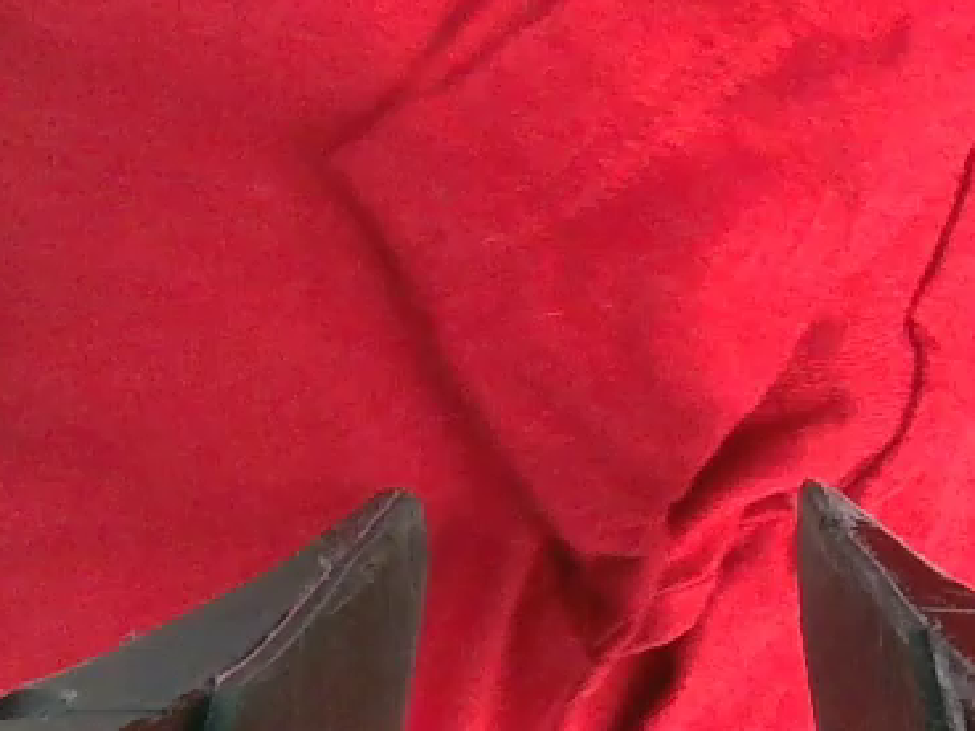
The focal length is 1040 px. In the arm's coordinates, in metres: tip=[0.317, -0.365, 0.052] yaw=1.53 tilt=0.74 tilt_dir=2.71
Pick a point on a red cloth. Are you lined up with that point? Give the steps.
Red cloth: pixel (600, 144)
Where the gripper would land if lowered straight down: (563, 475)
Gap right in the picture: about 0.005 m
Gap up in the picture: about 0.053 m
Picture right, in the arm's axes = (cos(yaw), sin(yaw)) = (cos(1.53), sin(1.53)) = (0.041, 0.999)
Picture up, in the arm's axes = (-sin(yaw), cos(yaw)) = (-0.999, 0.041)
Move = gap right * picture right + gap up * picture up = 0.005 * (0.041, 0.999) + 0.053 * (-0.999, 0.041) = (-0.053, 0.007) m
Target = tip + move = (0.317, -0.365) + (-0.053, 0.007) = (0.264, -0.358) m
Distance to move = sqrt((-0.053)^2 + 0.007^2) = 0.053 m
Lined up (within 0.02 m)? 0.053 >= 0.02, so no
